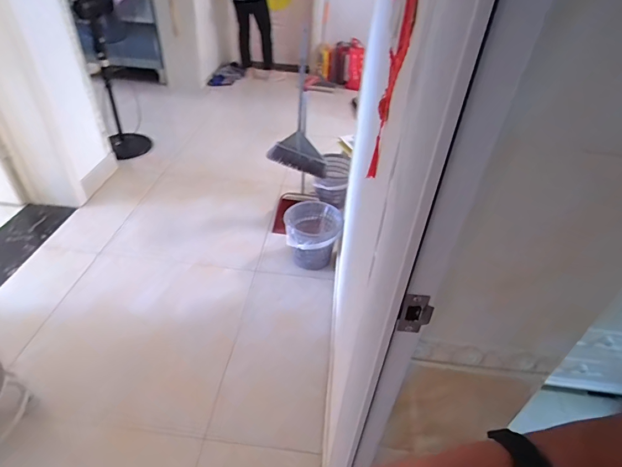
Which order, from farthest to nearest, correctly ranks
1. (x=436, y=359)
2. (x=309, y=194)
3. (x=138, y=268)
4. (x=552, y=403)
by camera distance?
(x=309, y=194), (x=138, y=268), (x=552, y=403), (x=436, y=359)

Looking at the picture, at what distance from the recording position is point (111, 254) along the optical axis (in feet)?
6.580

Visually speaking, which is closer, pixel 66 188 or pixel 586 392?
pixel 586 392

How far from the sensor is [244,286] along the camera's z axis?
189.5cm

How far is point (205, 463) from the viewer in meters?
1.164

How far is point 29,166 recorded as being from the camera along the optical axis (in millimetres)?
2097

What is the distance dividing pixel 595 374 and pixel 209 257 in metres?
1.831

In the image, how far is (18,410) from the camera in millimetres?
1281

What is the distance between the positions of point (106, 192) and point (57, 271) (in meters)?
0.717

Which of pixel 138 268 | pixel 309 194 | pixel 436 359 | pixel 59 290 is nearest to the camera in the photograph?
pixel 436 359

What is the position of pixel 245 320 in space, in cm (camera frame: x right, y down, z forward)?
(-30.0, 39.6, 175.0)

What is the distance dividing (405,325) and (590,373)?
144.1 cm

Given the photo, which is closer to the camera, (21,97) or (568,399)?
(568,399)

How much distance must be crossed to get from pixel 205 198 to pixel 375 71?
145.1cm

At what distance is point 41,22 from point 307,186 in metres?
1.553

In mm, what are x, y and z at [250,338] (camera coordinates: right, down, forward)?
(-265, 454, 1668)

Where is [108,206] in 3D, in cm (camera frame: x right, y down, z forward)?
(-126.6, -17.1, 240.5)

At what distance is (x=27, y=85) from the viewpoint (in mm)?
1878

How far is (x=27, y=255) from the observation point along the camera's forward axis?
75.33 inches

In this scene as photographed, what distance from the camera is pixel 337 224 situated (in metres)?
1.968

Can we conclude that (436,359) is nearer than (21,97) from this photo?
Yes

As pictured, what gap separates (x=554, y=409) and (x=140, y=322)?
181.6 cm

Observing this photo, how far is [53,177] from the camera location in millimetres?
2153
